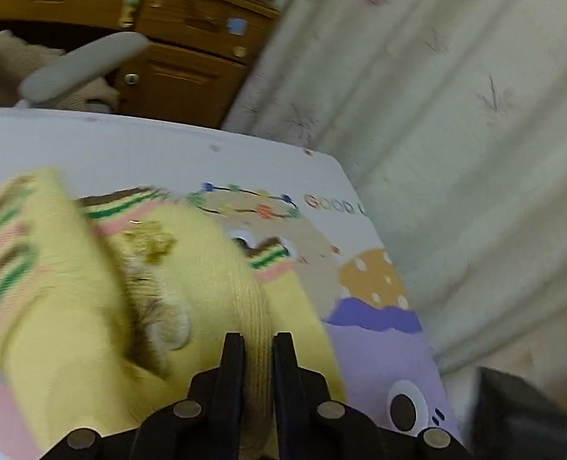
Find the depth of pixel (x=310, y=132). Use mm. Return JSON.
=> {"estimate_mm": 813}
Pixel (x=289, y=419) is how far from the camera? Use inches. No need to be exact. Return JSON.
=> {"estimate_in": 3}
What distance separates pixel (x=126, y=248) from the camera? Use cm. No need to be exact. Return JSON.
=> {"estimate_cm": 13}
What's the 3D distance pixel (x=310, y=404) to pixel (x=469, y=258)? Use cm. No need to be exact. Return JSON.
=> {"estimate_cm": 44}
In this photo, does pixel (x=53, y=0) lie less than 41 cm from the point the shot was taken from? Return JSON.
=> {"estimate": false}
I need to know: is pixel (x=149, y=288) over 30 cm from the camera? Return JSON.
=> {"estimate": false}
